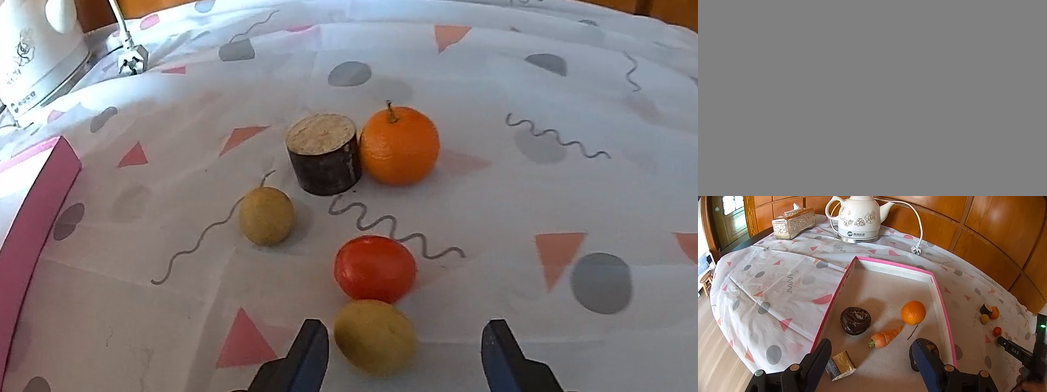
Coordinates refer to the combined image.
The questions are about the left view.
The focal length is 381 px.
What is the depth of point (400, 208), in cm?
18.1
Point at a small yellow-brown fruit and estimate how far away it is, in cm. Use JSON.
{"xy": [266, 216], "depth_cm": 15.7}
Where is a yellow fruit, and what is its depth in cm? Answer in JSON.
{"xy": [376, 345], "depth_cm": 12.0}
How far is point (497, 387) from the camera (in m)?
0.094
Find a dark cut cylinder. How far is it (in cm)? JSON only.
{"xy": [324, 154], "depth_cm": 16.9}
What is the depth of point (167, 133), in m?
0.221
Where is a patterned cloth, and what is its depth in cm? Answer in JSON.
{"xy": [597, 166], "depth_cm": 19.5}
